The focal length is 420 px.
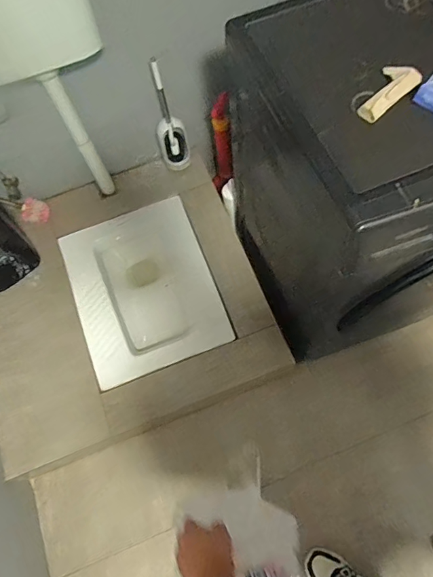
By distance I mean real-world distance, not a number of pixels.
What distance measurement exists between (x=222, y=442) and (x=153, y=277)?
0.637 meters

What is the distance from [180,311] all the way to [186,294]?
6.5 cm

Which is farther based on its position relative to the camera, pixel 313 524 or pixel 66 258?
pixel 66 258

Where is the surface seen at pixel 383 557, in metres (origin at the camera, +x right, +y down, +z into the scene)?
(0.465, 0.751, 1.172)

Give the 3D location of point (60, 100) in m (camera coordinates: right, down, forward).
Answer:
(-0.437, -0.527, 1.179)

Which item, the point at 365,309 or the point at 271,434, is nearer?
the point at 365,309

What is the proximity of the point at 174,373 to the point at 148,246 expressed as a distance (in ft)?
1.698

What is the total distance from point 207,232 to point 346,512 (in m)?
0.975

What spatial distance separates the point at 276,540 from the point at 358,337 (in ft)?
2.089

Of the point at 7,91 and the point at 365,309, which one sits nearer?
the point at 365,309

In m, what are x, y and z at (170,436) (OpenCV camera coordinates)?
(-0.140, 0.452, 1.279)

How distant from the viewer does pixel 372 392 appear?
4.460ft

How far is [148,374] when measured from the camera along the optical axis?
1.301 m

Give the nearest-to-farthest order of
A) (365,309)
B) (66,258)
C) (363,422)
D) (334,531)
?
1. (365,309)
2. (334,531)
3. (363,422)
4. (66,258)

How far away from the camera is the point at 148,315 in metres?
1.446

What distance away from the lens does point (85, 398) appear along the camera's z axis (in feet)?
4.290

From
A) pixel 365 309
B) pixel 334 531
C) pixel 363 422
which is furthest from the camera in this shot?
pixel 363 422

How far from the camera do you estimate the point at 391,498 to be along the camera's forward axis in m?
1.240

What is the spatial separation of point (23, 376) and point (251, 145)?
3.139 ft

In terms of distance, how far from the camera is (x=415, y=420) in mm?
1341

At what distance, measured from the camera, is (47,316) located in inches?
56.72

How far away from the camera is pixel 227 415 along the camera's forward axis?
129.7 cm

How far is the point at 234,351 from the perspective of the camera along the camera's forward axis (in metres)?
1.322
